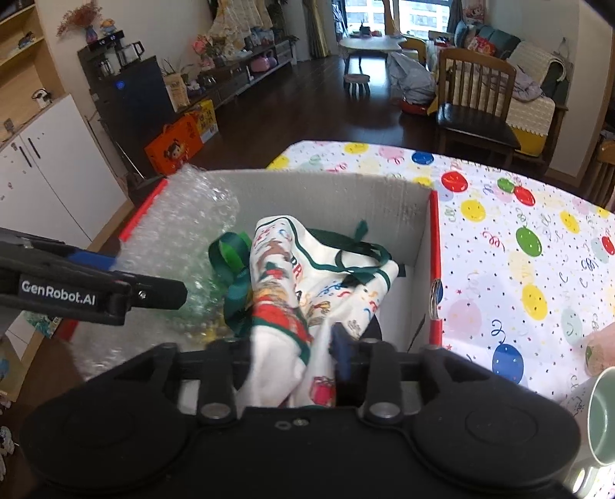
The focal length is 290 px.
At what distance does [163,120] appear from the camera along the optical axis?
1.770 meters

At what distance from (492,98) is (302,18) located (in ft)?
11.684

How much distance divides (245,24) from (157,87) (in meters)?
1.810

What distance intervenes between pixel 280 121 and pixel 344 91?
88.0 cm

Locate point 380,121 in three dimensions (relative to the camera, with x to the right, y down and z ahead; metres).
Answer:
(0.612, -1.146, 2.021)

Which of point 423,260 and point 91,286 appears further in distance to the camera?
point 423,260

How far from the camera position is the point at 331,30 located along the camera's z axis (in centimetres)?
342.4

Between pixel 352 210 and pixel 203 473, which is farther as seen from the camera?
pixel 352 210

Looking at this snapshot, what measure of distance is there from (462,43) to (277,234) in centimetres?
403.8

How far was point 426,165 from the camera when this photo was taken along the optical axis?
0.411 m

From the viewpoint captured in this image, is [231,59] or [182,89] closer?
[182,89]

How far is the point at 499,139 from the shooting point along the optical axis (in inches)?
39.49

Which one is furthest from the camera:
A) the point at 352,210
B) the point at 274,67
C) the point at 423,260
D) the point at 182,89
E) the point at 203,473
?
the point at 274,67

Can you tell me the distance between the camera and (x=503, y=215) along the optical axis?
12.96 inches

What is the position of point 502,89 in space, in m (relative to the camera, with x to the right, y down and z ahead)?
(1.081, -0.955, 1.052)

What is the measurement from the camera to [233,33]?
2347 mm

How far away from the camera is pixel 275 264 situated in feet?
0.473

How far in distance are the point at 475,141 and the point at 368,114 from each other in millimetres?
1270

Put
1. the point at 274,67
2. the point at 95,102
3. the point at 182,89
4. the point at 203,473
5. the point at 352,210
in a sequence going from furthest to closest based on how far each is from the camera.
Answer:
the point at 274,67, the point at 182,89, the point at 95,102, the point at 352,210, the point at 203,473

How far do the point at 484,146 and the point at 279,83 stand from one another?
274.6cm

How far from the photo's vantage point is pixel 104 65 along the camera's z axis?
127.2 centimetres

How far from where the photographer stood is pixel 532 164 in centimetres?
143.9

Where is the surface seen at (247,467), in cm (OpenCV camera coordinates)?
(-1.0, 3.6, 4.1)
